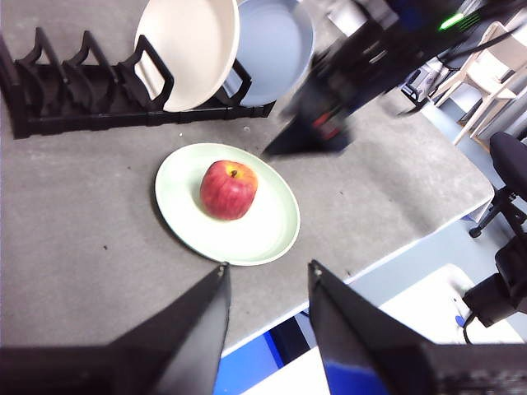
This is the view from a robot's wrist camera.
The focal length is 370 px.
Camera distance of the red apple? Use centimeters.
44.1 cm
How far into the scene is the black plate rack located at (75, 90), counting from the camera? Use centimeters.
50.0 cm
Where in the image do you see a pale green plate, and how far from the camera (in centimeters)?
(268, 230), 50.7 cm
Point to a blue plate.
(276, 46)
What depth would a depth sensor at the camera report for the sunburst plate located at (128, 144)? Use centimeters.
This image doesn't seem to have a sunburst plate in it.
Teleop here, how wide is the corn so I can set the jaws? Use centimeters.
I'd need a view that shows the corn, and this one doesn't.
